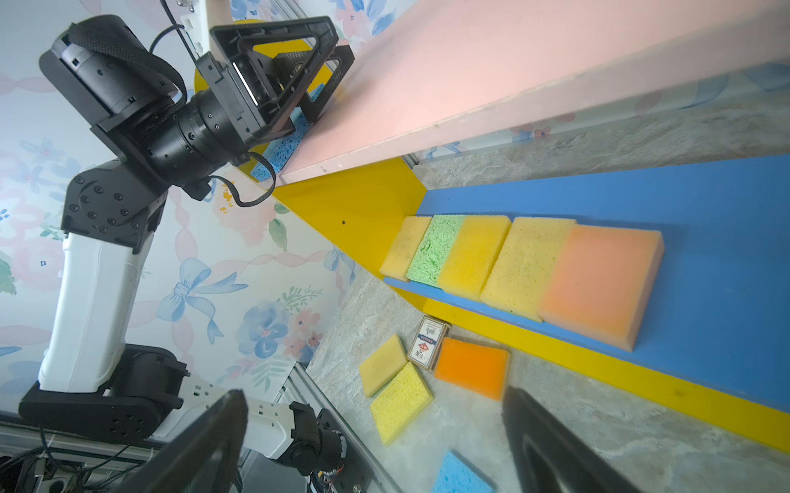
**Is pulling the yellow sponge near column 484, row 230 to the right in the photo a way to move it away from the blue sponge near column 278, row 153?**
yes

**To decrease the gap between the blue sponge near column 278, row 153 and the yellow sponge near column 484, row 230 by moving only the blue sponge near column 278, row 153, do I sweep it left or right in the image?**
right

